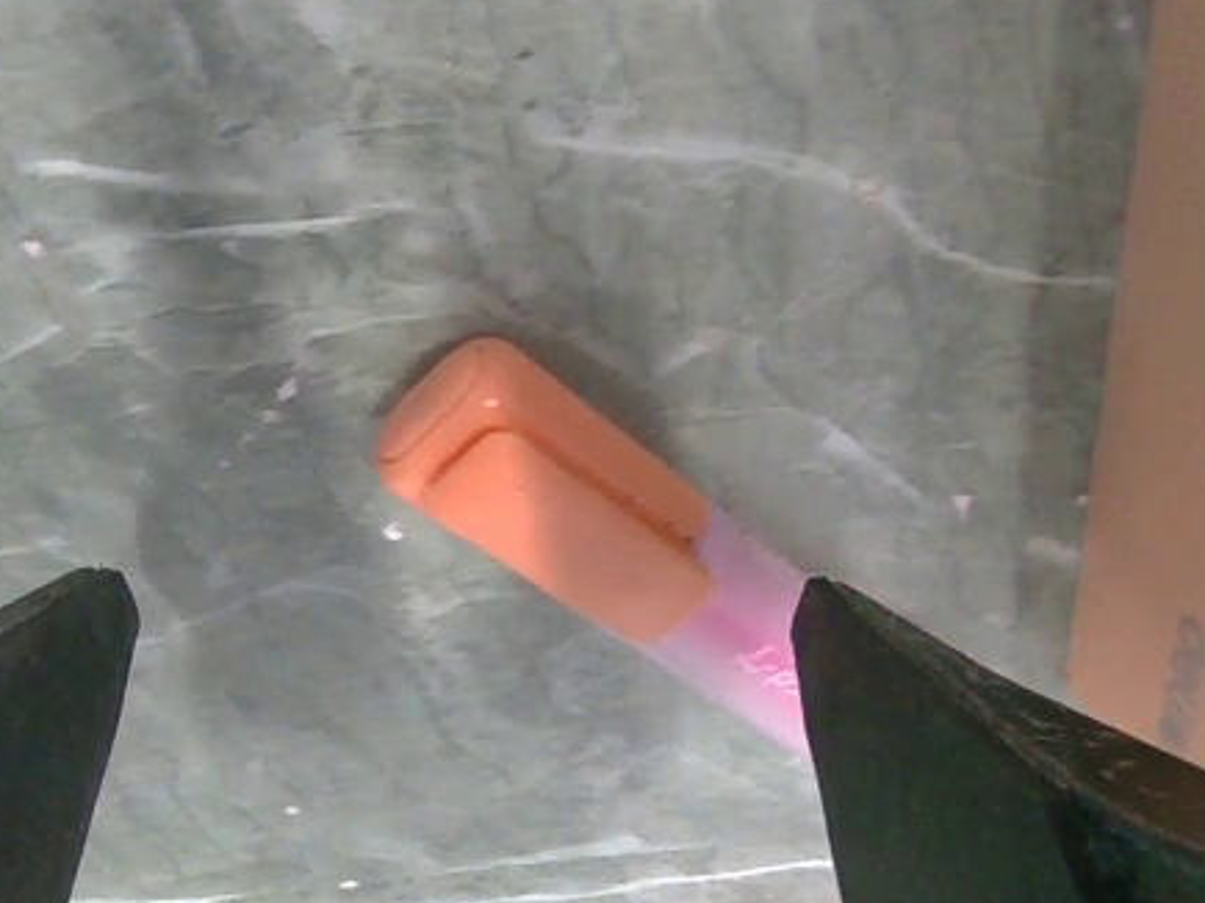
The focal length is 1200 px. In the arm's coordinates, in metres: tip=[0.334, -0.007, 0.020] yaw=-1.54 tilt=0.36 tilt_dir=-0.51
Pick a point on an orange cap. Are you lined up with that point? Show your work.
Orange cap: pixel (508, 458)
Going straight down, the gripper lands at: (441, 516)
Gap right in the image ≈ 0.007 m
Gap up in the image ≈ 0.020 m
Image right, in the arm's axes = (cos(yaw), sin(yaw)) = (cos(-1.54), sin(-1.54)) = (0.031, -1.000)
Image up, in the arm's axes = (-sin(yaw), cos(yaw)) = (1.000, 0.031)
Move = gap right · image right + gap up · image up = 0.007 · (0.031, -1.000) + 0.020 · (1.000, 0.031) = (0.020, -0.006) m
Target = tip + move = (0.334, -0.007) + (0.020, -0.006) = (0.354, -0.013) m
Distance to move = √(0.020² + (-0.006)²) = 0.021 m
Lined up (within 0.02 m)? 0.021 ≥ 0.02, so no
